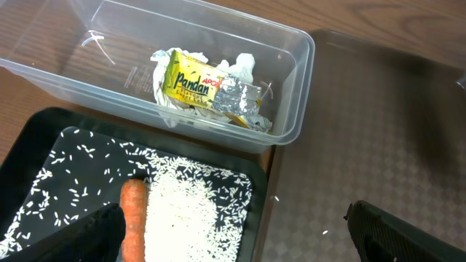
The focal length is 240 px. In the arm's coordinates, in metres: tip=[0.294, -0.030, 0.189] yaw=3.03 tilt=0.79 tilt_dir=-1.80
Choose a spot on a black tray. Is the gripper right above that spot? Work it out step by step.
Black tray: pixel (28, 155)
Spot straight below the gripper: (214, 213)
Offset right in the image ≈ -0.208 m
Offset up in the image ≈ 0.058 m
Image right, in the arm's axes = (cos(yaw), sin(yaw)) = (cos(3.03), sin(3.03)) = (-0.994, 0.111)
Image up, in the arm's axes = (-sin(yaw), cos(yaw)) = (-0.111, -0.994)
Move = offset right · image right + offset up · image up = -0.208 · (-0.994, 0.111) + 0.058 · (-0.111, -0.994) = (0.200, -0.081) m
New position = tip + move = (0.294, -0.030) + (0.200, -0.081) = (0.494, -0.111) m
Length of the move = √(0.200² + (-0.081)²) = 0.216 m
Lined up (within 0.02 m)? 0.216 ≥ 0.02, so no
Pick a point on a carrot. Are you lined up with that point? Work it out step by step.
Carrot: pixel (133, 195)
Spot straight below the gripper: (214, 213)
Offset right in the image ≈ -0.087 m
Offset up in the image ≈ 0.017 m
Image right, in the arm's axes = (cos(yaw), sin(yaw)) = (cos(3.03), sin(3.03)) = (-0.994, 0.111)
Image up, in the arm's axes = (-sin(yaw), cos(yaw)) = (-0.111, -0.994)
Move = offset right · image right + offset up · image up = -0.087 · (-0.994, 0.111) + 0.017 · (-0.111, -0.994) = (0.085, -0.027) m
New position = tip + move = (0.294, -0.030) + (0.085, -0.027) = (0.379, -0.057) m
Length of the move = √(0.085² + (-0.027)²) = 0.089 m
Lined up (within 0.02 m)? 0.089 ≥ 0.02, so no
